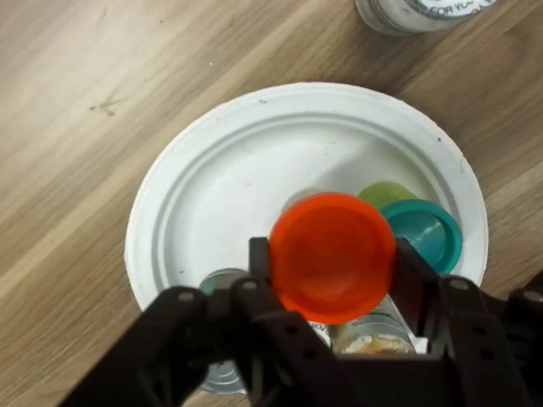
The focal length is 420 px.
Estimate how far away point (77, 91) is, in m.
0.245
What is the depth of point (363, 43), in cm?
22.8
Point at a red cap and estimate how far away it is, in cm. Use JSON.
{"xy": [331, 236], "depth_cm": 15.9}
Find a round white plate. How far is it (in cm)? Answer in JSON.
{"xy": [300, 136], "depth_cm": 24.2}
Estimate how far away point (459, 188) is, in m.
0.234
